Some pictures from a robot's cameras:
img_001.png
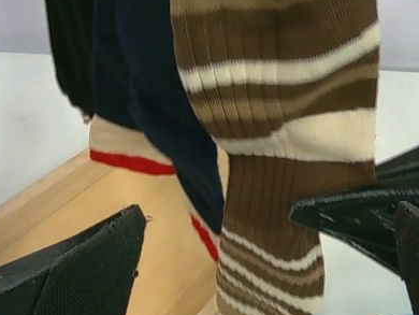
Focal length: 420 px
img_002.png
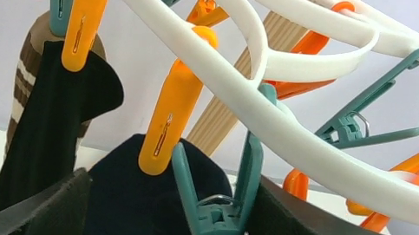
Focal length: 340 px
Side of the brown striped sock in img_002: left.
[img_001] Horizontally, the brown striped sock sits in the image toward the right.
